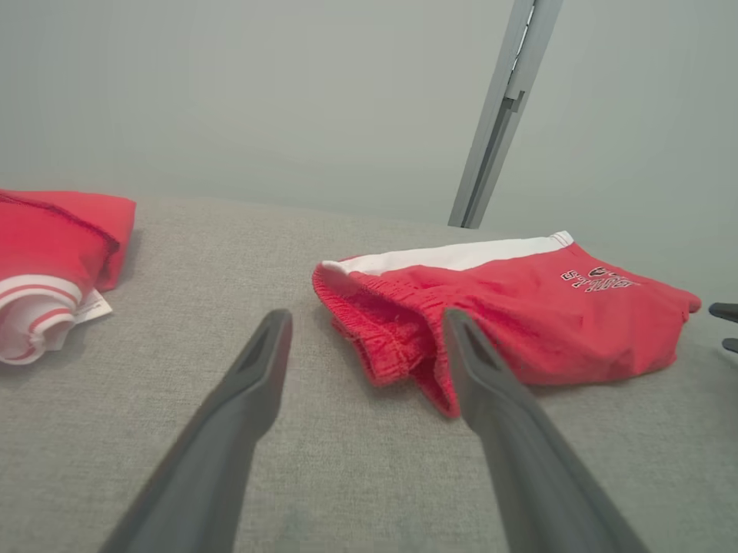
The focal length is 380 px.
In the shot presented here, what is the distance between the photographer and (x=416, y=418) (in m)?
0.202

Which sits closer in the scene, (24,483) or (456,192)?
(24,483)

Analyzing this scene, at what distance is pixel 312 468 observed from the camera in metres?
0.174

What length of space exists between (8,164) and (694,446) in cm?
94.7

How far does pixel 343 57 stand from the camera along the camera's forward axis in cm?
56.6

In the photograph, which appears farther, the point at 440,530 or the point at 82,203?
the point at 82,203

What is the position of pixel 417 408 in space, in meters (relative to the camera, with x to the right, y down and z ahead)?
(0.026, 0.071, 0.207)

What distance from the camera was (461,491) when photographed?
176mm

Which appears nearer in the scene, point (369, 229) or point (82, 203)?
point (82, 203)

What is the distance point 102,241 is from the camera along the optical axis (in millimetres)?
241

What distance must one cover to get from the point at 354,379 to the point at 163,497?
0.162 metres

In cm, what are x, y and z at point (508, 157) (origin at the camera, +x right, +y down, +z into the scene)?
(24.7, -21.2, 67.2)

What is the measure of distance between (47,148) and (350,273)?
0.684 m

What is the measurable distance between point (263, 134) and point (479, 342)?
625mm

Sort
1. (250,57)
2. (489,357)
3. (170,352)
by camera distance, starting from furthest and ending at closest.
(250,57)
(170,352)
(489,357)

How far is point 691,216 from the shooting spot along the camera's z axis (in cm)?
74.2

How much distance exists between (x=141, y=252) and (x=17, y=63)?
521mm

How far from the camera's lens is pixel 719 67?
58.5cm

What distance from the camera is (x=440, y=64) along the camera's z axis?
1.896 feet

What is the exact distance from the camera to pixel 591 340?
216 mm

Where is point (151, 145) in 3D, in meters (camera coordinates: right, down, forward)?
(-0.359, -0.217, 0.624)

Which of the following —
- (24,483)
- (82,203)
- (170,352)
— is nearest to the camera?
(24,483)

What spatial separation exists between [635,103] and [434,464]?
2.340 ft
